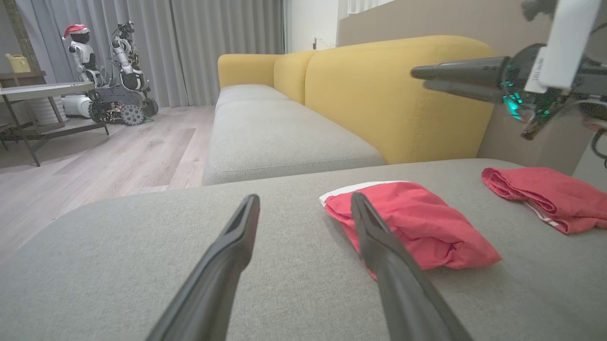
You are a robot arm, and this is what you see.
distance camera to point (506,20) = 26.4 inches
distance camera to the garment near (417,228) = 9.4 inches
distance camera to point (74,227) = 13.7 inches
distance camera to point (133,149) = 66.7 inches
